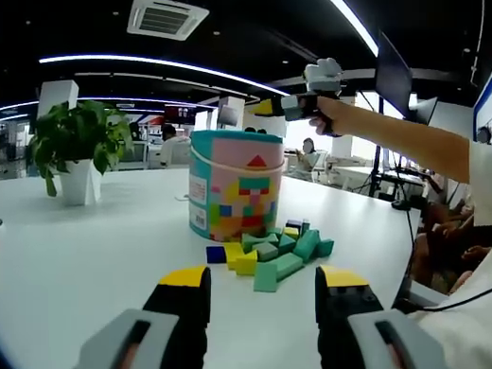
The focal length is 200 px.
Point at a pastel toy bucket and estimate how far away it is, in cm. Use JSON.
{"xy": [236, 184], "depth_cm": 33.7}
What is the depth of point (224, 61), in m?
3.944
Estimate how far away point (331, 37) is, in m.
2.570
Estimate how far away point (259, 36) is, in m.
2.835
